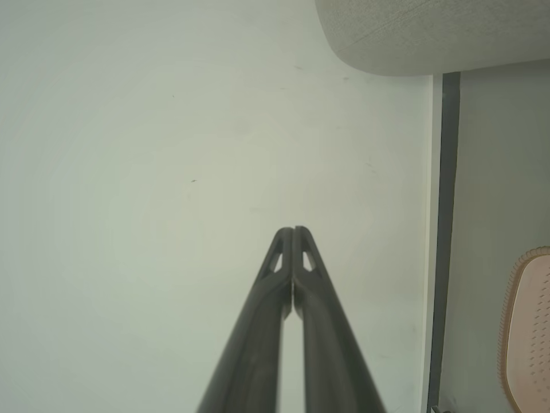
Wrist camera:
1. Based on this photo, what's the distance between pixel [101, 156] and pixel [322, 182], in mm? Roughly is fine.
277 mm.
2. Is pixel [90, 51] out past 300 mm from the camera? True or false?
True.
3. What's the camera's distance to pixel [101, 156], in mm? Roughly is fine.
360 mm.
4. At what distance from the camera does pixel [322, 182] appear, in mm? Roughly is fine.
397 mm.
5. i need the depth for pixel [244, 75]
(in mm) Roughly is fine.
375 mm.
6. In this picture, how far from the camera is pixel [110, 312], in mm? Roughly is fine.
405 mm.
7. From where this photo was taken, how far away is pixel [390, 35], in mm? Roughly is fine.
226 mm.
